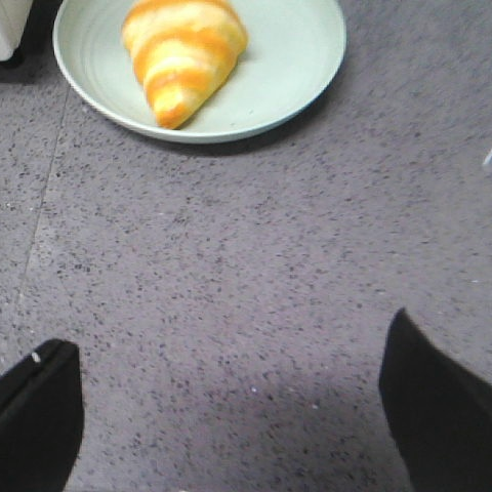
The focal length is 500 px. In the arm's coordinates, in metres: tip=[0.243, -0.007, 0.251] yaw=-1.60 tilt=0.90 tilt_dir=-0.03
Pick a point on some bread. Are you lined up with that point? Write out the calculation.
Bread: at (183, 45)
Spot straight below the gripper: (230, 460)
Gap right in the image ≈ -0.025 m
Gap up in the image ≈ 0.230 m
Image right, in the arm's axes = (cos(yaw), sin(yaw)) = (cos(-1.60), sin(-1.60)) = (-0.029, -1.000)
Image up, in the arm's axes = (-sin(yaw), cos(yaw)) = (1.000, -0.029)
Move = gap right · image right + gap up · image up = -0.025 · (-0.029, -1.000) + 0.230 · (1.000, -0.029) = (0.231, 0.018) m
Target = tip + move = (0.243, -0.007) + (0.231, 0.018) = (0.474, 0.011) m
Distance to move = √(0.231² + 0.018²) = 0.232 m
Lined up (within 0.02 m)? 0.232 ≥ 0.02, so no
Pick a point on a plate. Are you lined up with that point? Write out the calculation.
Plate: at (290, 60)
Spot straight below the gripper: (230, 460)
Gap right in the image ≈ 0.048 m
Gap up in the image ≈ 0.256 m
Image right, in the arm's axes = (cos(yaw), sin(yaw)) = (cos(-1.60), sin(-1.60)) = (-0.029, -1.000)
Image up, in the arm's axes = (-sin(yaw), cos(yaw)) = (1.000, -0.029)
Move = gap right · image right + gap up · image up = 0.048 · (-0.029, -1.000) + 0.256 · (1.000, -0.029) = (0.255, -0.055) m
Target = tip + move = (0.243, -0.007) + (0.255, -0.055) = (0.498, -0.062) m
Distance to move = √(0.255² + (-0.055)²) = 0.261 m
Lined up (within 0.02 m)? 0.261 ≥ 0.02, so no
